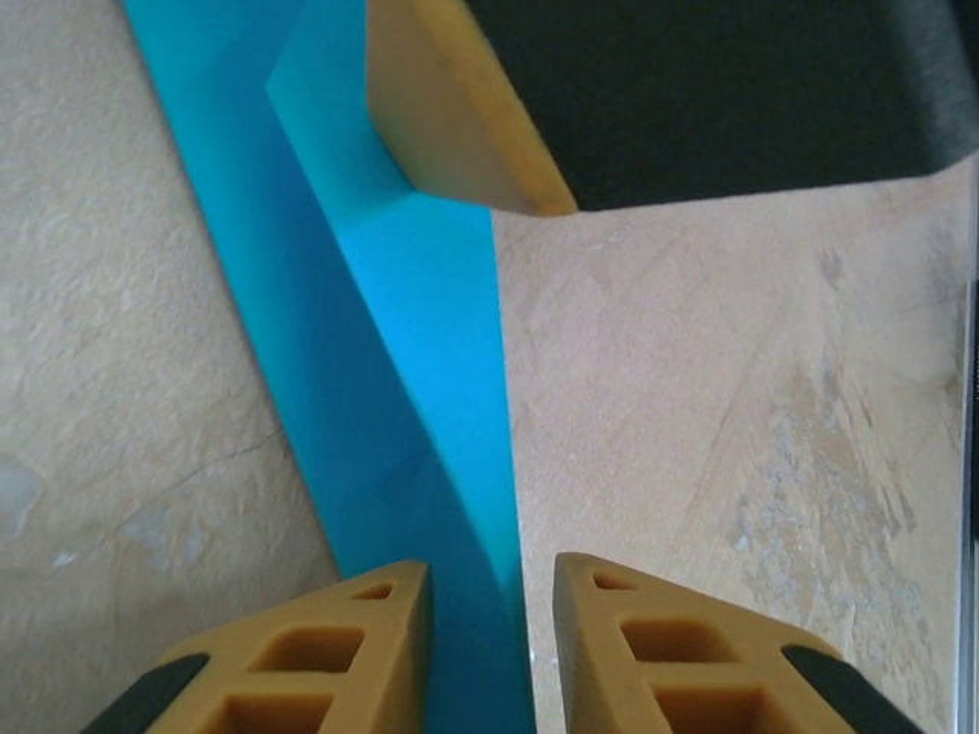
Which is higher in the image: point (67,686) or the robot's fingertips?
The robot's fingertips are higher in the image.
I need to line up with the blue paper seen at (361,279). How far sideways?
Roughly 21 mm left for the blue paper seen at (361,279).
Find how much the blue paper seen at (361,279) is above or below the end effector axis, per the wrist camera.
41 mm up.
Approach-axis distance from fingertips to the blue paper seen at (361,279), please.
Roughly 26 mm ahead of the tips.
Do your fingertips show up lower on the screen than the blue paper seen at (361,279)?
Yes.
